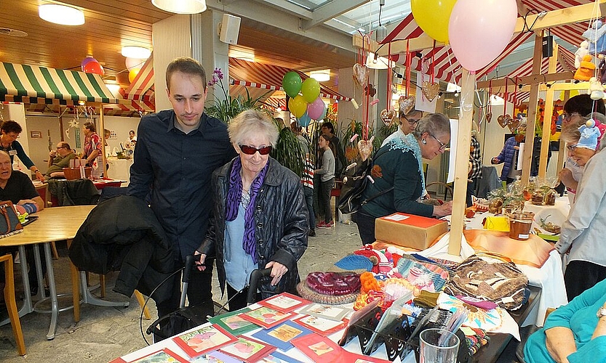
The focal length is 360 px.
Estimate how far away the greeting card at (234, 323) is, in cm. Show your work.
Edge pixels: (208, 321), (250, 311)
Real size ~ 14.5 cm
Size in the image = sqrt((250 - 208)**2 + (321 - 311)**2) = 43 px
Depth = focal length * real size / size in the image = 360 * 14.5 / 43 = 121.4 cm
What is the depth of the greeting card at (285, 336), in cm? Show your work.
Edge pixels: (252, 335), (312, 332)
Real size ~ 19.3 cm
Size in the image = sqrt((312 - 252)**2 + (335 - 332)**2) = 60 px
Depth = focal length * real size / size in the image = 360 * 19.3 / 60 = 115.8 cm
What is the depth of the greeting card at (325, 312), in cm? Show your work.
Edge pixels: (302, 307), (349, 315)
Real size ~ 17.6 cm
Size in the image = sqrt((349 - 302)**2 + (315 - 307)**2) = 48 px
Depth = focal length * real size / size in the image = 360 * 17.6 / 48 = 132.0 cm
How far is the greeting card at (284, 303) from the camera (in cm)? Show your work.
Edge pixels: (257, 302), (311, 302)
Real size ~ 20.6 cm
Size in the image = 311 - 257 = 54 px
Depth = focal length * real size / size in the image = 360 * 20.6 / 54 = 137.3 cm
